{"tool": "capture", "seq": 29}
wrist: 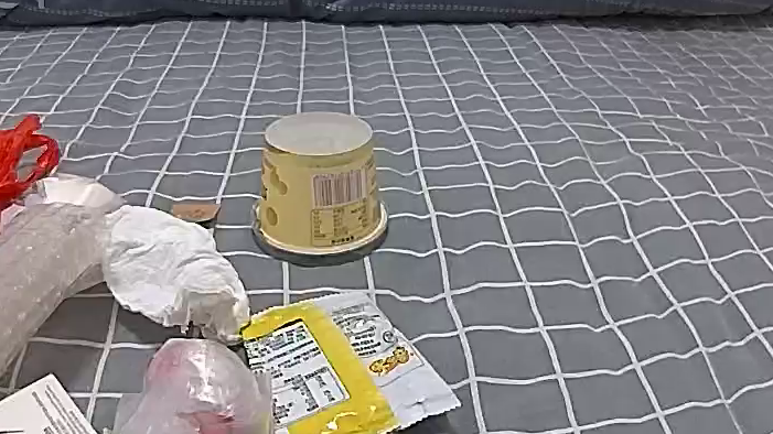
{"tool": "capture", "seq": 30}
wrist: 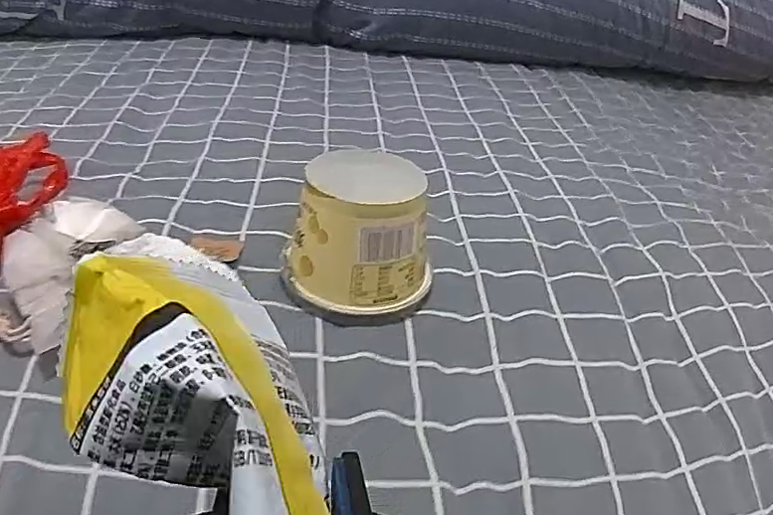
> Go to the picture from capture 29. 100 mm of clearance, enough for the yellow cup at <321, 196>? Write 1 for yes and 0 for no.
1
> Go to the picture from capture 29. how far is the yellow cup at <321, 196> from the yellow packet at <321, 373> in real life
116 mm or so.
